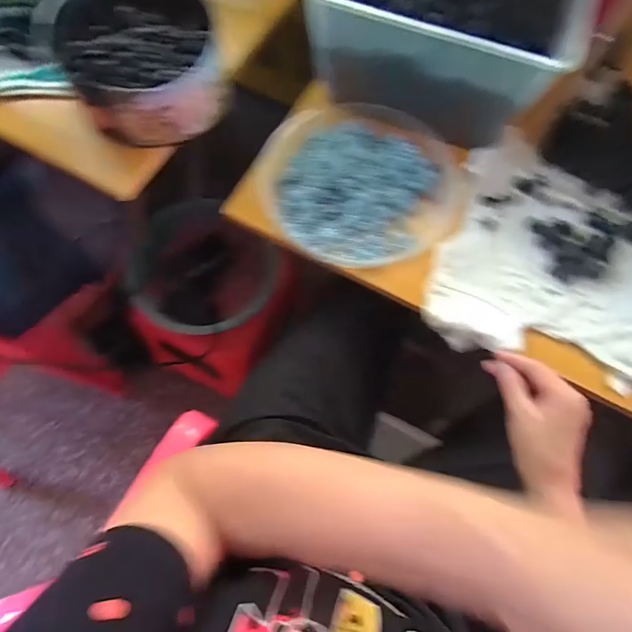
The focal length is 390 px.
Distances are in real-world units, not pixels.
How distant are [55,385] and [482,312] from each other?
905 millimetres

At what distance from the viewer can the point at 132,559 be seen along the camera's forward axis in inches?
7.66

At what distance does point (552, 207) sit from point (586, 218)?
44 mm

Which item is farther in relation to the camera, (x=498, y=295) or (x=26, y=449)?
(x=26, y=449)

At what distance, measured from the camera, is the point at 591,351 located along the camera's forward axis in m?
0.456

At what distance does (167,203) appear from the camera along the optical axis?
799 mm

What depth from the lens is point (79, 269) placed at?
2.028ft

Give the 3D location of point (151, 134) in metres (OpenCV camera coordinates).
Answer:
(-0.191, -0.205, 0.474)

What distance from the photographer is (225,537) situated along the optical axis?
23.3 cm

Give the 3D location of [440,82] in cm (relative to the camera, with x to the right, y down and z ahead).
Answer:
(15.0, -27.9, 51.8)

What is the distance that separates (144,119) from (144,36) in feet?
0.336

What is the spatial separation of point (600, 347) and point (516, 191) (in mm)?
221

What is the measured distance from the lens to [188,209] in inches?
30.95

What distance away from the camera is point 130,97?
1.489 feet

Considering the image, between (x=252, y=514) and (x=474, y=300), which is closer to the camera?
(x=252, y=514)

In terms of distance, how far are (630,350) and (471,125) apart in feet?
1.101

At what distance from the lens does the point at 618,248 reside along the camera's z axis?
0.508m

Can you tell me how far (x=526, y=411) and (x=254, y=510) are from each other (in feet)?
0.910

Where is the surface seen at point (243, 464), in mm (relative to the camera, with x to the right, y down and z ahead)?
(-49, 100, 252)

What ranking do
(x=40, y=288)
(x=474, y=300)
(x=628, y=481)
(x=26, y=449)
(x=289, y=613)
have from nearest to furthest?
(x=289, y=613) < (x=474, y=300) < (x=40, y=288) < (x=628, y=481) < (x=26, y=449)

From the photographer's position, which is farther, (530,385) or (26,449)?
(26,449)

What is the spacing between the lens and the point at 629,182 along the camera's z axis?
53.9 centimetres

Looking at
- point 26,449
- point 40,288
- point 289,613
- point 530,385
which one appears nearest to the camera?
point 289,613
